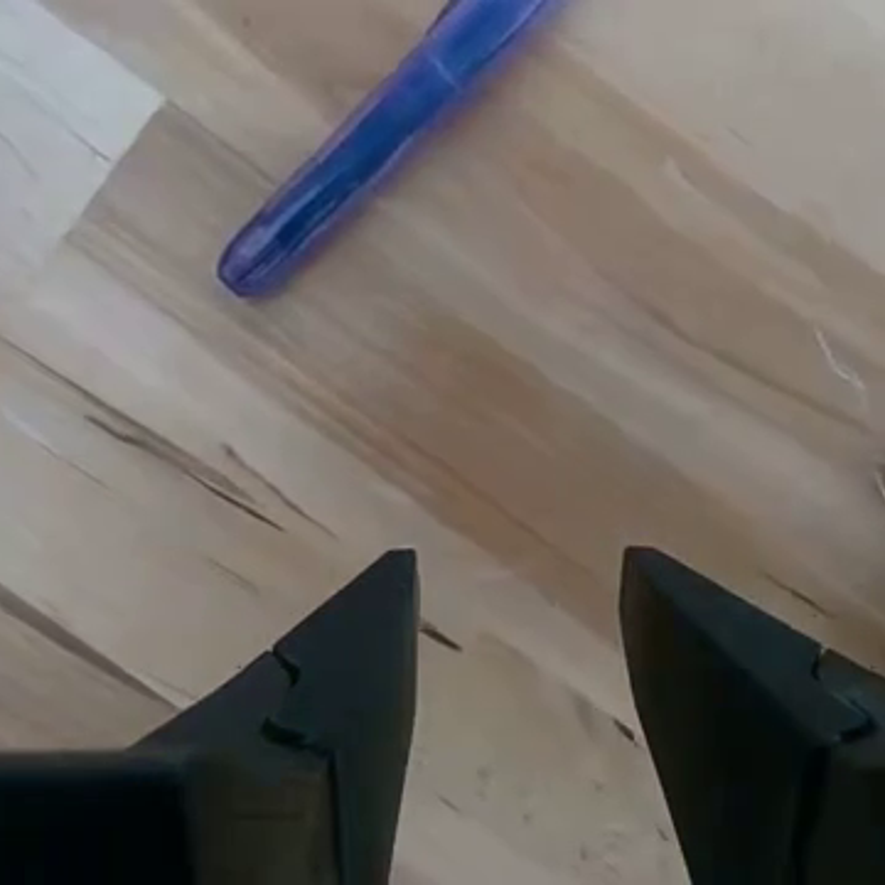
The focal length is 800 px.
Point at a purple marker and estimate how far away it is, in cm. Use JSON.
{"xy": [320, 185], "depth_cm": 14.3}
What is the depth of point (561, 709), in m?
0.154
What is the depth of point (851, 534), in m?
0.155
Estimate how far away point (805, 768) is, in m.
0.060
